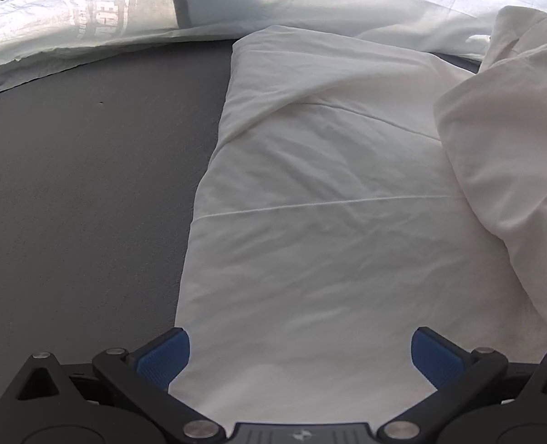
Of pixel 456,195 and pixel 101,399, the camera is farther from pixel 456,195.
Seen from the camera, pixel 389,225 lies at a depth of 0.19 m.
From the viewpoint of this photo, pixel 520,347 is 0.18 m away.
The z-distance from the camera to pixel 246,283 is 0.19 m.
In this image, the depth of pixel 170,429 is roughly 0.06 m.
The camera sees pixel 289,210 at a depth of 0.20 m.
